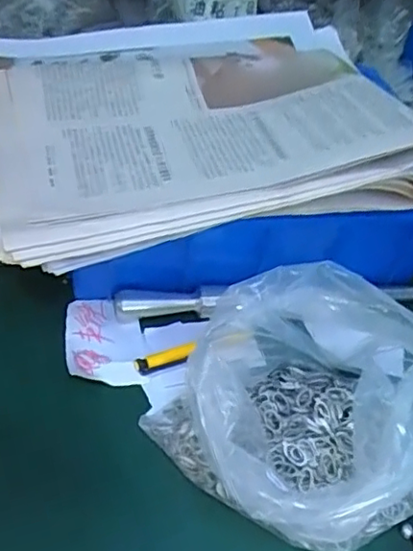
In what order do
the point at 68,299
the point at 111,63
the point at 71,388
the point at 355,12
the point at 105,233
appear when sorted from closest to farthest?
the point at 105,233 < the point at 71,388 < the point at 68,299 < the point at 111,63 < the point at 355,12

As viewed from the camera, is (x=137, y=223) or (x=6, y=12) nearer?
(x=137, y=223)

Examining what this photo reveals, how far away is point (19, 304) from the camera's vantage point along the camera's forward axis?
41.9cm

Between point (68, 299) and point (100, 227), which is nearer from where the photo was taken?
point (100, 227)

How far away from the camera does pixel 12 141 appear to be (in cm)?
42.2

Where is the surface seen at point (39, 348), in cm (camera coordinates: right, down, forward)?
(-11.0, 4.9, 39.6)

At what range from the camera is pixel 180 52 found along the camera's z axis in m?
0.522

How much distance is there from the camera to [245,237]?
441 mm

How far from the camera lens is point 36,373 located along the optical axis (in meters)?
0.385

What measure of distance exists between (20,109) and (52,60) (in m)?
0.080

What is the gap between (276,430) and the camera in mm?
363

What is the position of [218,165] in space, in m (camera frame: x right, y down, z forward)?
(0.007, -0.069, 0.391)

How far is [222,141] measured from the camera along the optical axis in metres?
0.417

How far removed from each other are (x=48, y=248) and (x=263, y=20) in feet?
1.024

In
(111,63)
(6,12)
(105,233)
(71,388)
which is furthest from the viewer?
(6,12)

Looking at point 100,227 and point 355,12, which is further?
point 355,12

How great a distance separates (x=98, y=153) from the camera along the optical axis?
1.330 ft

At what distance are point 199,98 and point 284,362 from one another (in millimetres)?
200

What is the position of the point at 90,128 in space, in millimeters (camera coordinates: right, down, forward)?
(-80, -101, 426)

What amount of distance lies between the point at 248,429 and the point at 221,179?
0.502ft

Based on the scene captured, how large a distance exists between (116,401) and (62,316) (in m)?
0.076

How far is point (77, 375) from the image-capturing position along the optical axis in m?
0.394

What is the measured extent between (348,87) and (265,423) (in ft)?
0.801
